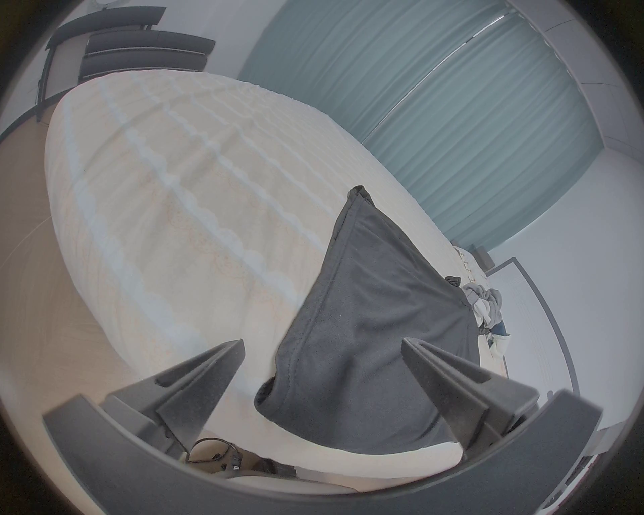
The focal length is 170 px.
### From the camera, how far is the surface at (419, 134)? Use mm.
1132

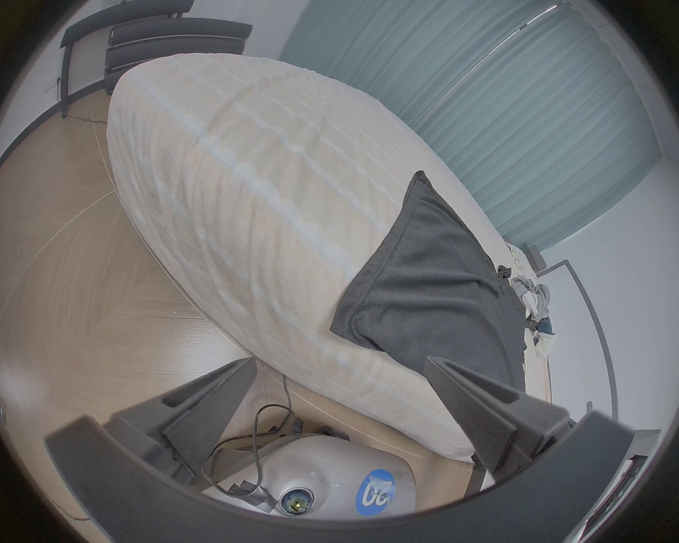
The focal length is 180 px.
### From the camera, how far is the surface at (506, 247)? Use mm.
1077

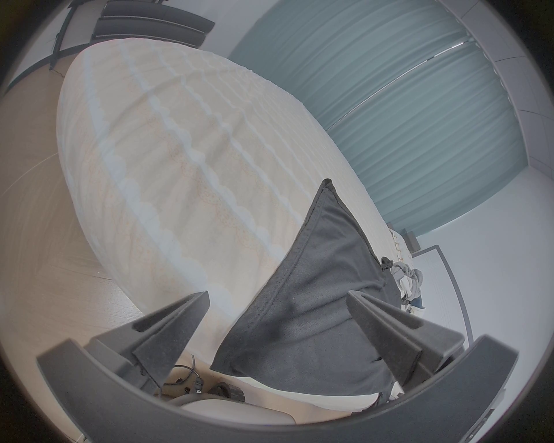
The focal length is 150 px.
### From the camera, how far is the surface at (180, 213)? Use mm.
110

